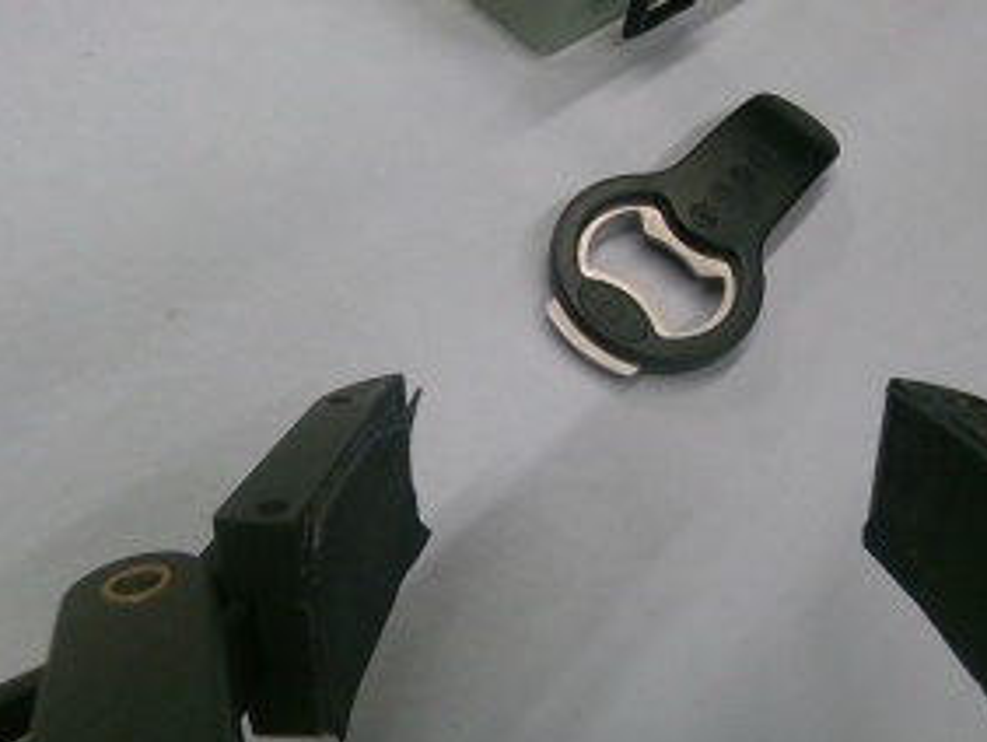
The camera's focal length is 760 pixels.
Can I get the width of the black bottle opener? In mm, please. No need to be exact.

Roughly 40 millimetres

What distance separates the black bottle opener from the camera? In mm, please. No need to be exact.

Roughly 171 millimetres

